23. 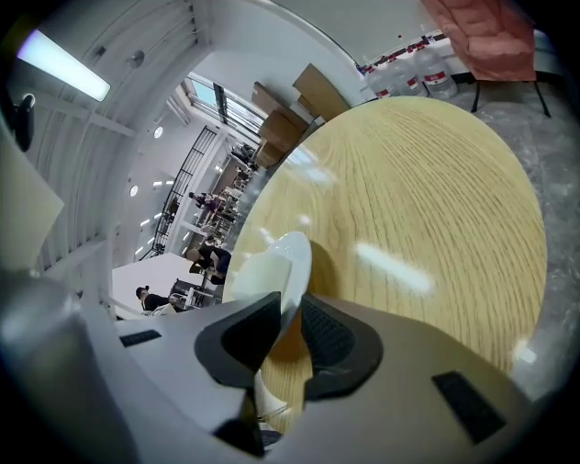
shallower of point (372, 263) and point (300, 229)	point (372, 263)
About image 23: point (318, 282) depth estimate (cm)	12.4
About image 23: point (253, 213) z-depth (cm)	43.0
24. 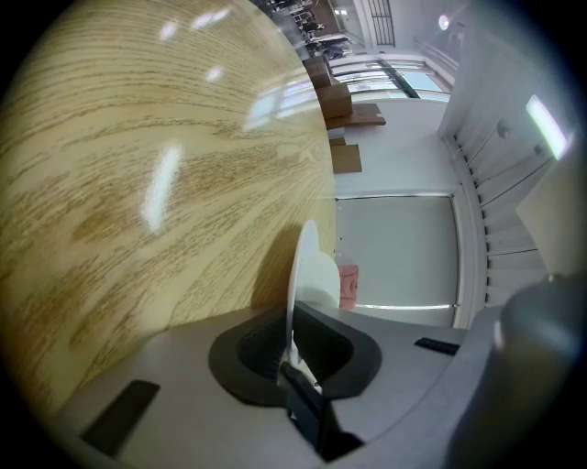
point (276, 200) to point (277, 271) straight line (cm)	5.7
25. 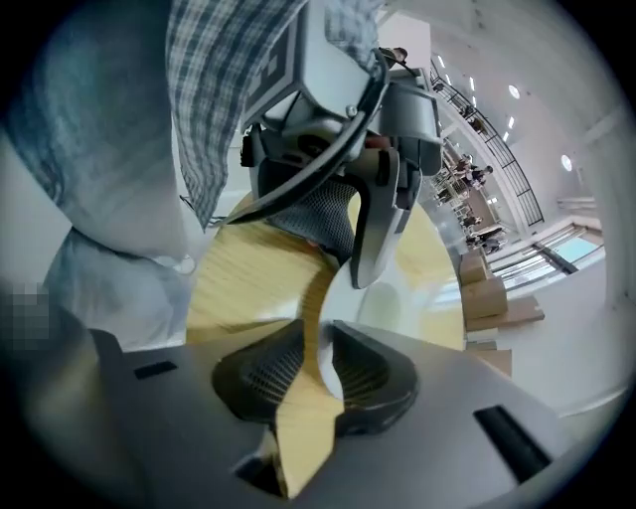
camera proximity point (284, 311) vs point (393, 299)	point (284, 311)
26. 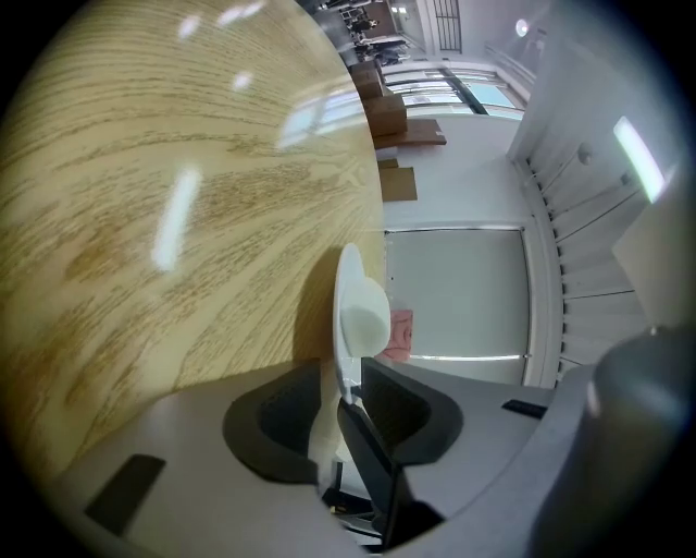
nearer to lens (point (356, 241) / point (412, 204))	point (356, 241)
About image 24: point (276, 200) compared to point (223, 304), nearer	point (223, 304)
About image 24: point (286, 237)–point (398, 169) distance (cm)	245.9
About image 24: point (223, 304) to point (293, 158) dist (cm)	14.0
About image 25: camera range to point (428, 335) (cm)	20.2
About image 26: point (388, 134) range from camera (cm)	187.1
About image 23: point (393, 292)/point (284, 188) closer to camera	point (393, 292)
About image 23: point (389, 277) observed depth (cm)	7.8
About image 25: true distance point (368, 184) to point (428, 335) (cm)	26.3
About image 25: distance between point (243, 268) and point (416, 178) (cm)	16.2
